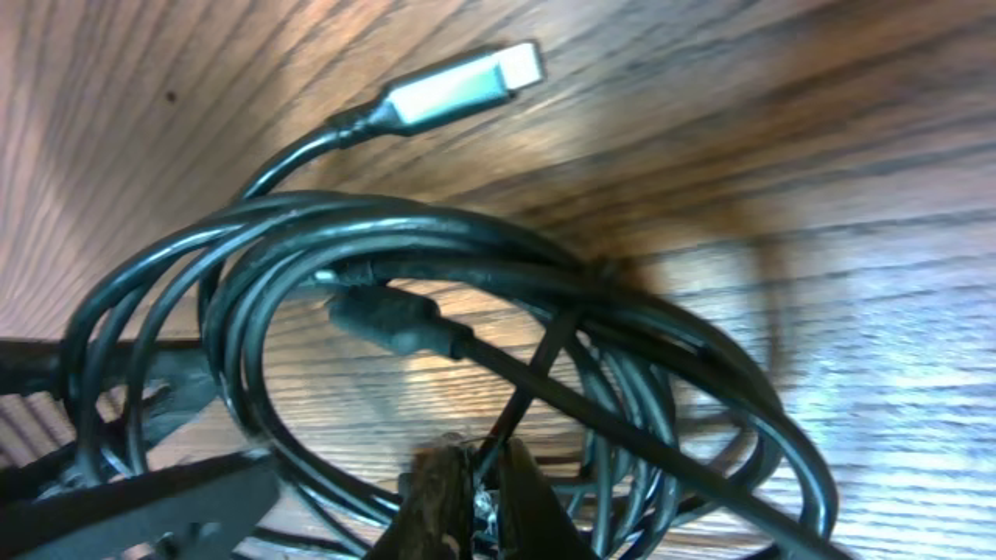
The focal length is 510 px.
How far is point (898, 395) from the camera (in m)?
0.095
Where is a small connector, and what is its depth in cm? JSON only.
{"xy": [469, 84], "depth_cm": 10.2}
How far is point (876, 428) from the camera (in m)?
0.099
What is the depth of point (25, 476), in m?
0.130
